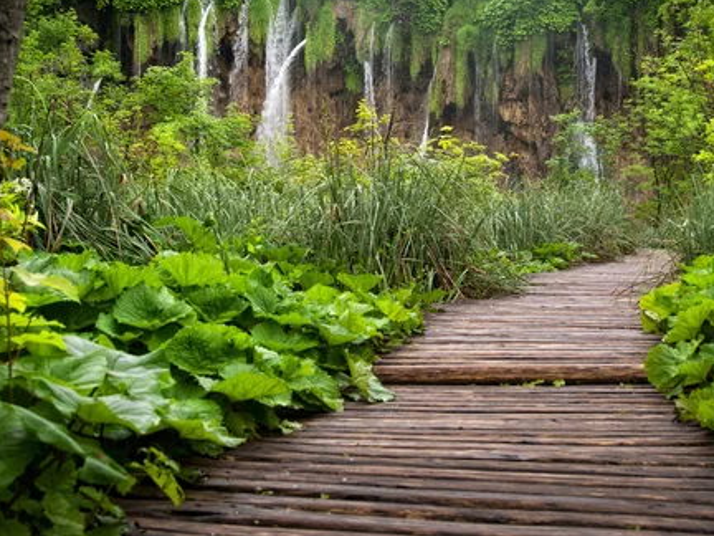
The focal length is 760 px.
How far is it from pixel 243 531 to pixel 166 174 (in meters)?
4.73

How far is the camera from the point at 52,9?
2014 cm

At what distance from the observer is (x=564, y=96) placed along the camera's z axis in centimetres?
2022

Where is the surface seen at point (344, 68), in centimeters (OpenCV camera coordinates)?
(-35, -573, 2171)

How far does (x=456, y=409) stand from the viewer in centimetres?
270

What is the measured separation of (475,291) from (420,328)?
1.37m

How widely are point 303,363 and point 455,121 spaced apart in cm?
1939

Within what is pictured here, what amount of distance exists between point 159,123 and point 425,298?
32.7 ft

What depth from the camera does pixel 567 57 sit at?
20161 mm

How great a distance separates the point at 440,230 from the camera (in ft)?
16.6

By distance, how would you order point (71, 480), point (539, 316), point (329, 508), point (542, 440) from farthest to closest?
1. point (539, 316)
2. point (542, 440)
3. point (329, 508)
4. point (71, 480)

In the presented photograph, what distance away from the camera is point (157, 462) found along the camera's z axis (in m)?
1.88

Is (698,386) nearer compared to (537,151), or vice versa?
(698,386)

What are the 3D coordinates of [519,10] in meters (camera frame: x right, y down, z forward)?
(4.46, -7.04, 20.34)

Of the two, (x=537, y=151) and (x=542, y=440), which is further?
(x=537, y=151)

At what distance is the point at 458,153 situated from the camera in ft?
26.6

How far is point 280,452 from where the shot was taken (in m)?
2.24

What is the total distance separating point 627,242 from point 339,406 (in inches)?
341

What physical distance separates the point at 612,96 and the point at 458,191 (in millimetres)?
16217

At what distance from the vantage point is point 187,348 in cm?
231

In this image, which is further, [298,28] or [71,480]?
[298,28]

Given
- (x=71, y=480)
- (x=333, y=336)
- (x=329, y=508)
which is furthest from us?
(x=333, y=336)

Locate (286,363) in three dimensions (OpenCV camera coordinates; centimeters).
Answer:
(-23, 31, 253)
